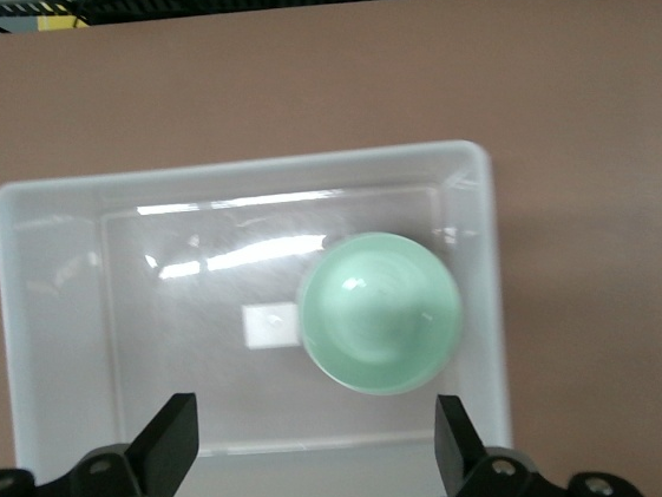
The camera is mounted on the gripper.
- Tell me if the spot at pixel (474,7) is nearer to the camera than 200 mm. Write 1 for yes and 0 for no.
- 0
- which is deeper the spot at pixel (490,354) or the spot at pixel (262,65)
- The spot at pixel (262,65)
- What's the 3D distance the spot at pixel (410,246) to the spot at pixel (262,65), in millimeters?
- ~201 mm
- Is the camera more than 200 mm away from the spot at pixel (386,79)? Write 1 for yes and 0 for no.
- 1
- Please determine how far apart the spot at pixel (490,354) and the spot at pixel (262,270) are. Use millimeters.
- ~198 mm
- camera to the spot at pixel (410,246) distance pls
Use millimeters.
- ~351 mm
